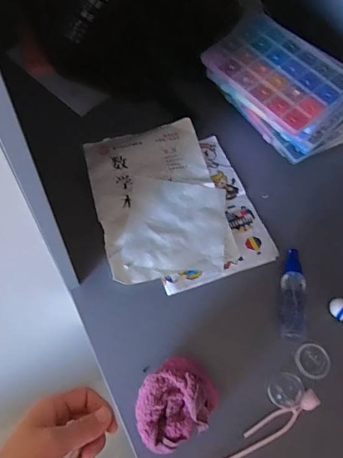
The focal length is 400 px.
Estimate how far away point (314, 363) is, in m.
0.468
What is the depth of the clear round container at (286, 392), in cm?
46.6
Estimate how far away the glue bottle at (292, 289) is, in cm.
53.1
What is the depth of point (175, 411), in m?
0.402
